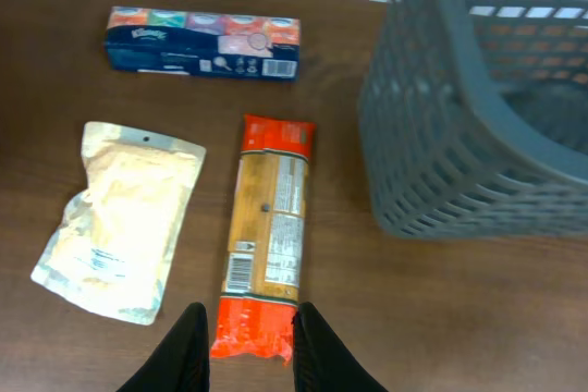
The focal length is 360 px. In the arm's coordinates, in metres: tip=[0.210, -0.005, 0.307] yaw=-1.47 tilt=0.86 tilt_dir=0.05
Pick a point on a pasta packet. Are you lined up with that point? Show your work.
Pasta packet: pixel (267, 235)
Spot straight below the gripper: (244, 339)
Gap right in the picture ≈ 0.022 m
Gap up in the picture ≈ 0.111 m
Picture right, in the arm's axes = (cos(yaw), sin(yaw)) = (cos(-1.47), sin(-1.47)) = (0.101, -0.995)
Picture up, in the arm's axes = (-sin(yaw), cos(yaw)) = (0.995, 0.101)
Move = gap right · picture right + gap up · picture up = 0.022 · (0.101, -0.995) + 0.111 · (0.995, 0.101) = (0.113, -0.011) m
Goal = tip + move = (0.210, -0.005) + (0.113, -0.011) = (0.323, -0.016) m
Distance to move = √(0.113² + (-0.011)²) = 0.114 m
Lined up (within 0.02 m)? 0.114 ≥ 0.02, so no
